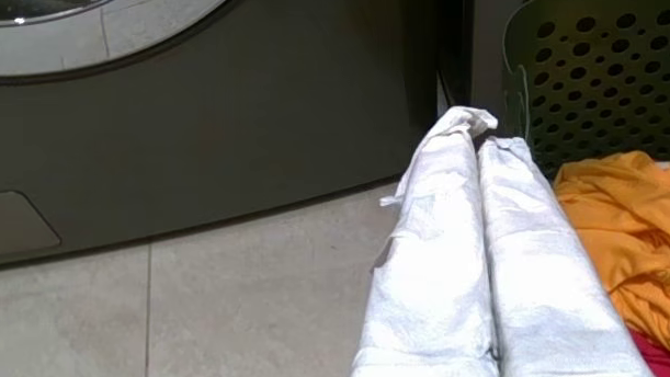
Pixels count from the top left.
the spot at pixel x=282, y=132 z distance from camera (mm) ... 790
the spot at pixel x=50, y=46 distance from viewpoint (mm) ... 644
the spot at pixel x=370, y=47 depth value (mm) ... 725
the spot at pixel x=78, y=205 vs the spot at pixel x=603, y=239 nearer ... spot at pixel x=603, y=239
